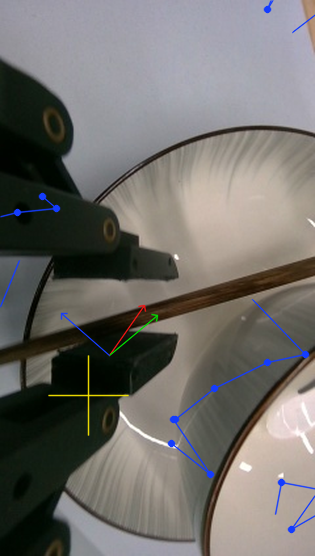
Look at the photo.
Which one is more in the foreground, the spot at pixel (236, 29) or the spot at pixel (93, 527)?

the spot at pixel (236, 29)

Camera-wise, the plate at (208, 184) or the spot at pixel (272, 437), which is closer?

the plate at (208, 184)

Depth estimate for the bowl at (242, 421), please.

about 7.0 centimeters

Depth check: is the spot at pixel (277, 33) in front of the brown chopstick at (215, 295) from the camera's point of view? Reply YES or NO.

NO

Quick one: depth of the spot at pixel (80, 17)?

about 10.8 centimeters

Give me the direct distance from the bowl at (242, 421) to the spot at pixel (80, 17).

about 14.8 centimeters

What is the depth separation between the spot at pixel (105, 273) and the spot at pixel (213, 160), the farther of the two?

about 3.3 centimeters

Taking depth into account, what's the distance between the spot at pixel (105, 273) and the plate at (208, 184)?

about 6.7 centimeters

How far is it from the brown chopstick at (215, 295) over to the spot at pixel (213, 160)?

about 5.4 centimeters

